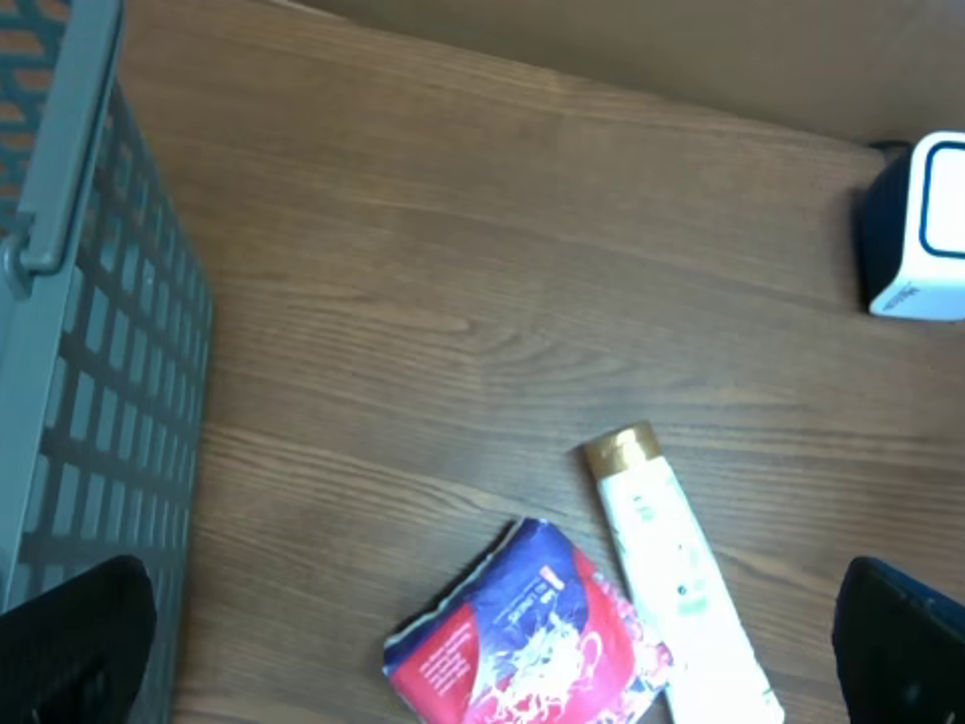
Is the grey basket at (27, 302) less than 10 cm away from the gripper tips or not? no
